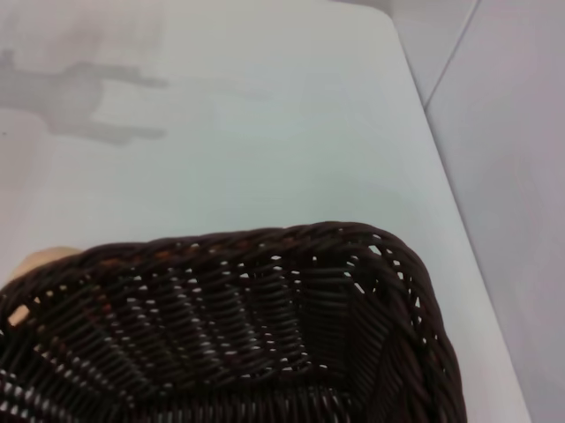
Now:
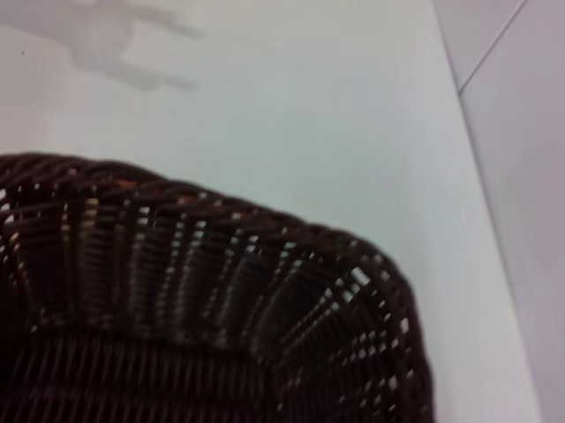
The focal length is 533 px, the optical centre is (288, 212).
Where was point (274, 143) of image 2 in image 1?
[245, 181]
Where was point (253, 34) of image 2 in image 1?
[219, 77]
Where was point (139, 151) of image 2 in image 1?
[114, 206]
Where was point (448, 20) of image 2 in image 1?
[410, 37]
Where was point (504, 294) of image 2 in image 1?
[481, 303]
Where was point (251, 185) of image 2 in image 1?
[223, 225]
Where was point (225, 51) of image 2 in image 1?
[192, 97]
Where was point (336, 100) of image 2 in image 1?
[303, 130]
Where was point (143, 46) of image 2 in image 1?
[112, 103]
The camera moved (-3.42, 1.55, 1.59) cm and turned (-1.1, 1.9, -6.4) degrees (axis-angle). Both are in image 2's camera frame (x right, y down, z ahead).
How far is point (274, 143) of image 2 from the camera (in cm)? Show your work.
Match in image 1: (245, 181)
Lens distortion: small
Corrected for the turn = (245, 181) rotated by (1.1, -1.9, 6.4) degrees = (231, 165)
Shift in x = 231 - 274 = -43 px
Pixels from centre = 231 - 288 = -57 px
Depth = (focal length * move right - pixels from centre * move ahead) / shift = (533 * (-3.42) - (-57) * 1.59) / (-43) = (-1822.86 - (-90.63)) / (-43) = -1732.23 / (-43) = 40.3 cm
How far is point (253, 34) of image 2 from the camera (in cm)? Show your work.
Match in image 1: (219, 77)
Lens distortion: small
Corrected for the turn = (219, 77) rotated by (1.1, -1.9, 6.4) degrees = (217, 58)
Shift in x = 217 - 253 = -36 px
Pixels from centre = 217 - 288 = -71 px
Depth = (focal length * move right - pixels from centre * move ahead) / shift = (533 * (-3.42) - (-71) * 1.59) / (-36) = (-1822.86 - (-112.89)) / (-36) = -1709.97 / (-36) = 47.5 cm
